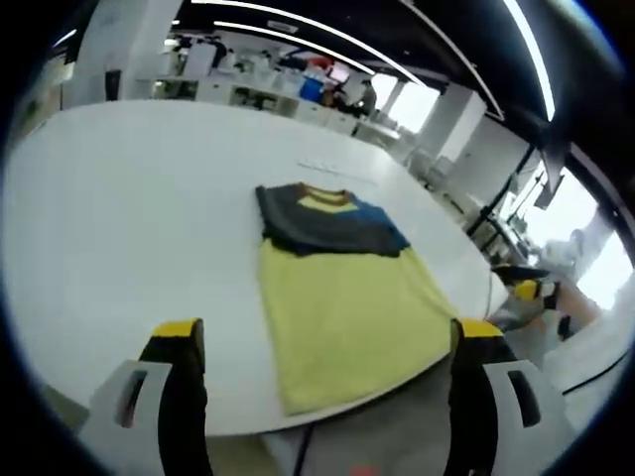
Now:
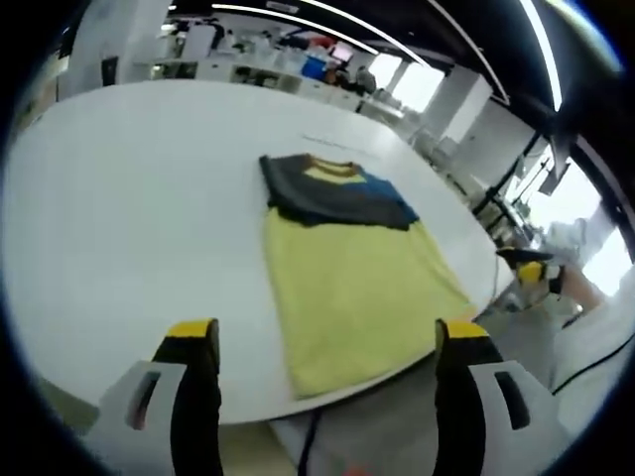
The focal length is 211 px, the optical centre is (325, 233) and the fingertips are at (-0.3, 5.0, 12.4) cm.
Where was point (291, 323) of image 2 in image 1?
[283, 347]
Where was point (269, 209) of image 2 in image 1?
[263, 240]
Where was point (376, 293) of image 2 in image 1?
[366, 318]
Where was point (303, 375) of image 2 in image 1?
[294, 393]
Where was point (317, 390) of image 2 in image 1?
[307, 407]
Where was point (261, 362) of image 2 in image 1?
[254, 379]
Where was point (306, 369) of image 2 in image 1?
[297, 388]
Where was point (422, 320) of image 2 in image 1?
[414, 343]
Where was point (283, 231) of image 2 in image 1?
[276, 261]
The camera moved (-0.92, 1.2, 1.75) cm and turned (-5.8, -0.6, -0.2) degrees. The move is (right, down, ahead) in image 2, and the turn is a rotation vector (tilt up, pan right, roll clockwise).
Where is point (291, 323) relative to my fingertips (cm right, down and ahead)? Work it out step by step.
Same point in image 1: (283, 347)
Lens distortion: too large to triangulate
Depth by eye ≈ 20.2 cm
Right of the camera ≈ -3.6 cm
Down from the camera ≈ 9.4 cm
Offset = (right, down, depth) − fingertips = (-3.6, 9.4, 20.2) − (-0.3, 5.0, 12.4) = (-3.3, 4.4, 7.8) cm
If I closed now, would that point be between the fingertips? no
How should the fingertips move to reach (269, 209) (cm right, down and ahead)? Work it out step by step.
Same point in image 1: (263, 240)
Lens distortion: small
Without the rotation = (263, 240) rotated by (5.8, 0.6, 0.2) degrees = (265, 218)
Disparity in y = 218 − 209 = 9 px, too small to triangulate
Depth by eye ≈ 29.3 cm
Right of the camera ≈ -8.1 cm
Down from the camera ≈ -3.3 cm
Offset = (right, down, depth) − fingertips = (-8.1, -3.3, 29.3) − (-0.3, 5.0, 12.4) = (-7.8, -8.3, 16.9) cm
If I closed now, would that point be between the fingertips? no
